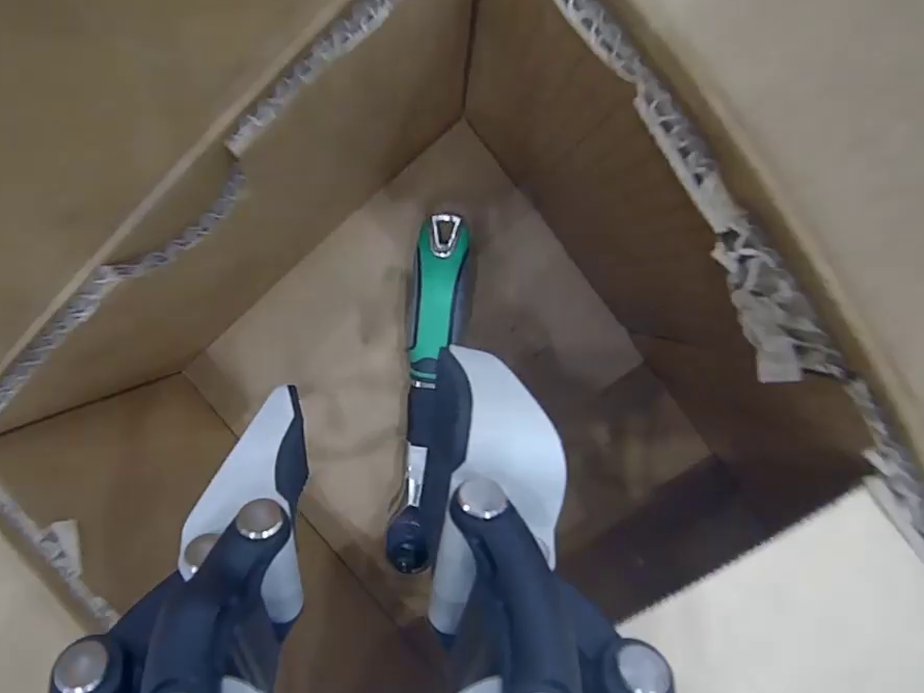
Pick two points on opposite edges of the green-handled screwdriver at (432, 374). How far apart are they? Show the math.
Real size: about 20.2 cm
Endpoints: (413, 572), (448, 212)
Size in pixels = sqrt((448 - 413)^2 + (572 - 212)^2) = 362 px
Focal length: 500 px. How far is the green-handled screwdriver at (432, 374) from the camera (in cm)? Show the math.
Distance from the camera = focal length * real size / size in pixels = 500 * 20.2 / 362 = 27.9 cm
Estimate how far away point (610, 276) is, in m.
0.23
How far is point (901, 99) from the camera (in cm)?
9.6
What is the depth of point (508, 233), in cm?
27.4
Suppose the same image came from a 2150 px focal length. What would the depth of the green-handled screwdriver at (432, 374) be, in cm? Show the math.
Distance from the camera = focal length * real size / size in pixels = 2150 * 20.2 / 362 = 120.0 cm
